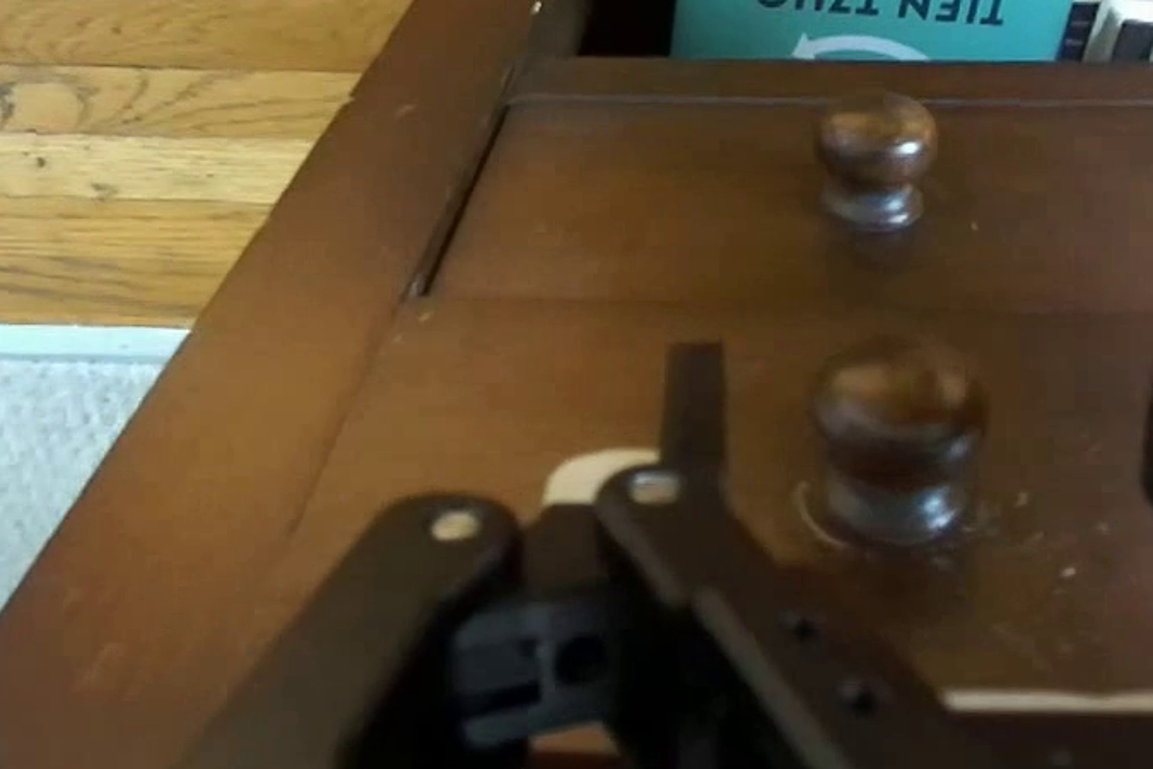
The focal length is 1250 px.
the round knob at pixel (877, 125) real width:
2.3 cm.
